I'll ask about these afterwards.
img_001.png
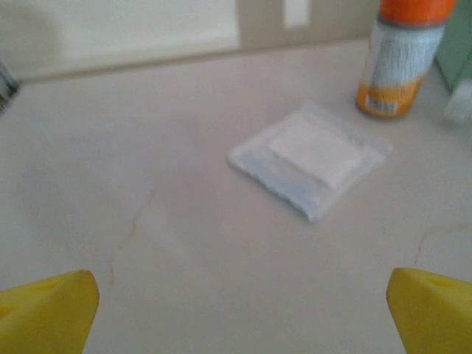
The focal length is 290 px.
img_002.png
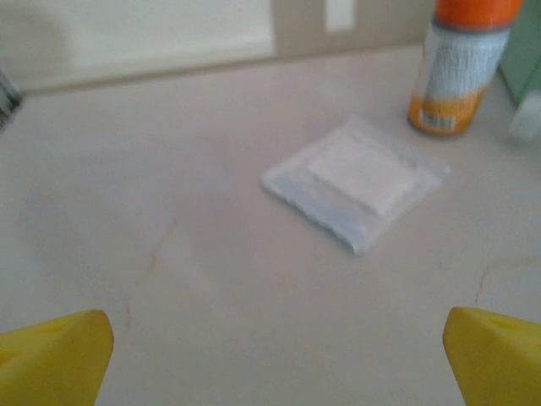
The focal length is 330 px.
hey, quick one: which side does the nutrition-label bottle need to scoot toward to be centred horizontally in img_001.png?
left
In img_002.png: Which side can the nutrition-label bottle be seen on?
right
